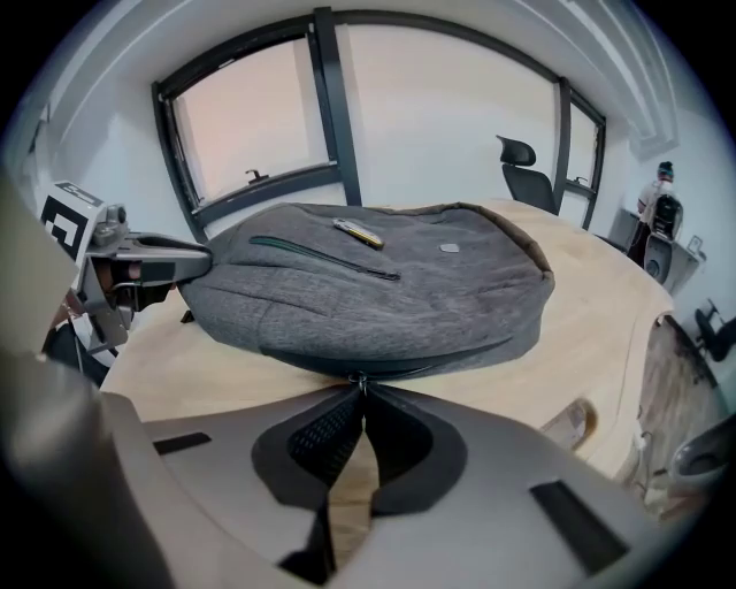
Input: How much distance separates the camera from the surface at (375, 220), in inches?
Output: About 11.5in.
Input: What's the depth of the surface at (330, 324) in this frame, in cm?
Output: About 10.1cm.
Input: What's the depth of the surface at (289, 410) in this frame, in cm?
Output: About 6.3cm.
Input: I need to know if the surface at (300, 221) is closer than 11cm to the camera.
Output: Nope.
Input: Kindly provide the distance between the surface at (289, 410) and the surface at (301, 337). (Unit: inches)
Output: About 1.7in.
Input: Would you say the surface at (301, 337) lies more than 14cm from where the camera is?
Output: Nope.
